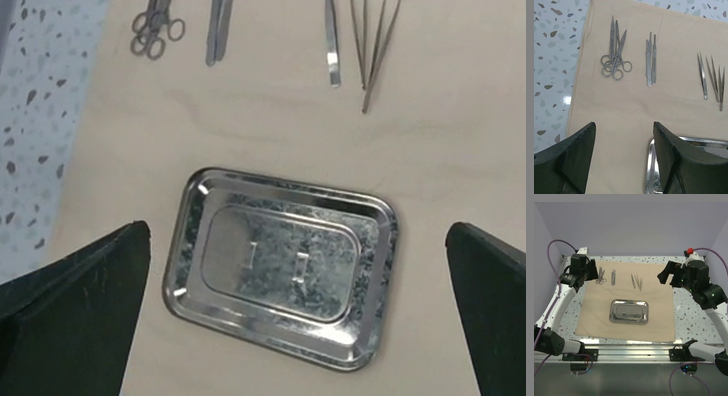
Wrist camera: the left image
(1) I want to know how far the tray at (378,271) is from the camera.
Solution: 0.478 metres
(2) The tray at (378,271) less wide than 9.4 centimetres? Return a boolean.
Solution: false
